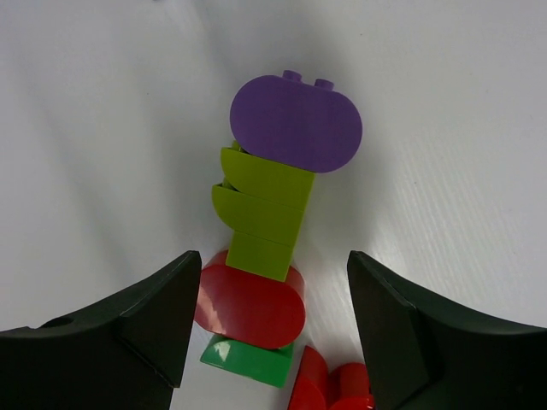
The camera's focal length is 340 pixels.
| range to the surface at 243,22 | 18.2 cm. |
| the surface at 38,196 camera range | 20.7 cm. |
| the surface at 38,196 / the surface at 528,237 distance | 29.2 cm. |
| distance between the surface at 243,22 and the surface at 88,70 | 9.4 cm. |
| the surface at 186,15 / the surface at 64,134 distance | 10.1 cm. |
